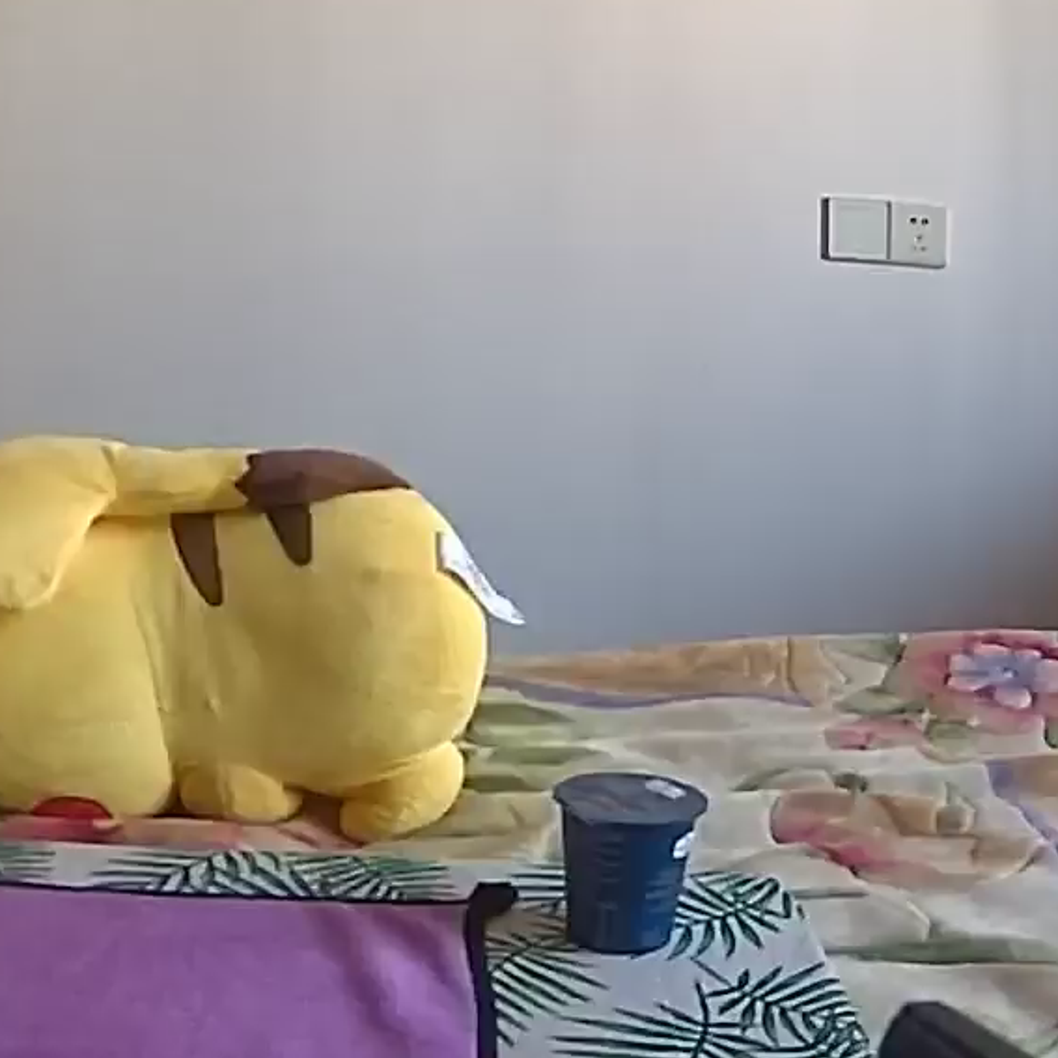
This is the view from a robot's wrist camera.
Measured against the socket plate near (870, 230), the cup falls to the left in the image.
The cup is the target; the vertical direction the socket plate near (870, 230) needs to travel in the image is down.
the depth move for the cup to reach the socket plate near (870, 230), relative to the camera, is farther
